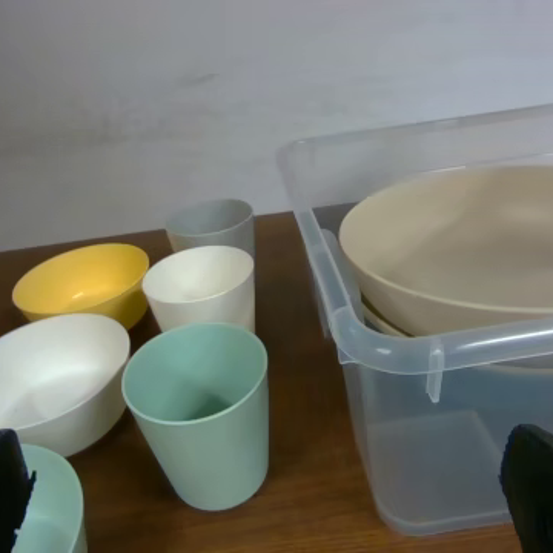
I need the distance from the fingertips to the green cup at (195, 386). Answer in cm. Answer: 20.8 cm
